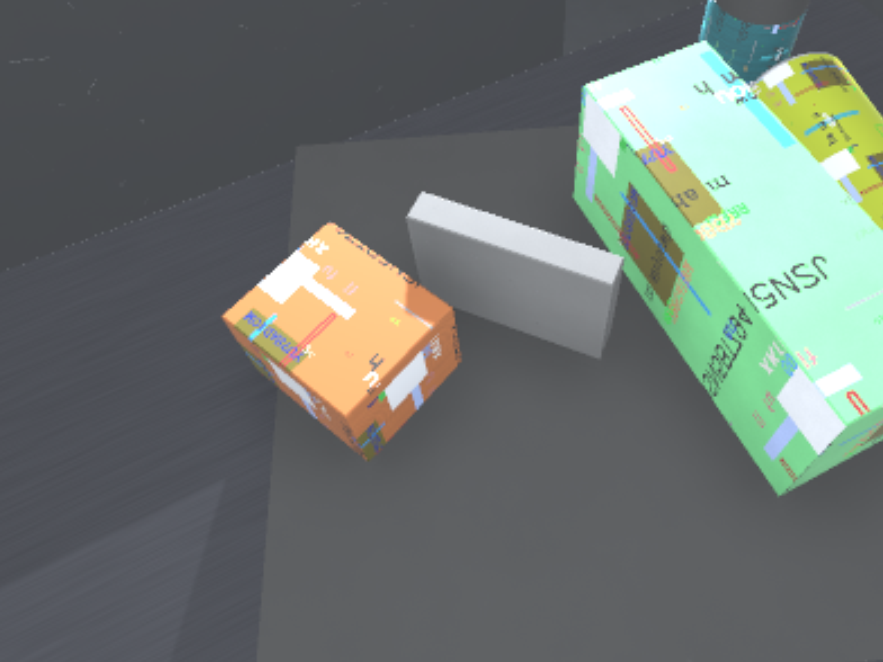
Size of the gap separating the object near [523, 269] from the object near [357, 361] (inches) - 0.7 inches
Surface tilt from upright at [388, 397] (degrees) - 0°
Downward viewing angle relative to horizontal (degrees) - 61°
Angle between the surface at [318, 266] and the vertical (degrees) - 90°
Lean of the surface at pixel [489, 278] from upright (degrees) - 0°
